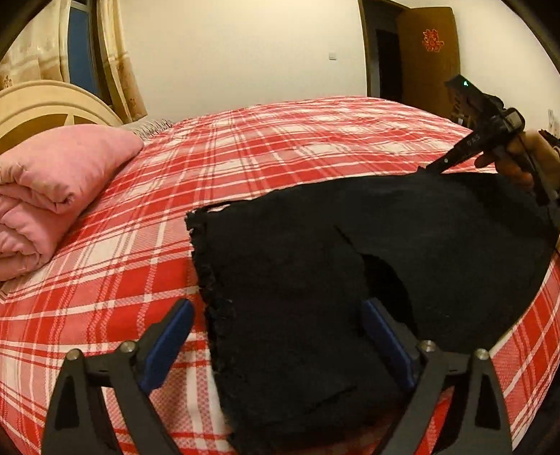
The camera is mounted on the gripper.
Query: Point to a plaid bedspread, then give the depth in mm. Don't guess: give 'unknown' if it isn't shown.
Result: (300,146), 387 mm
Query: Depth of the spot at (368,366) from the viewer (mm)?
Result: 81 mm
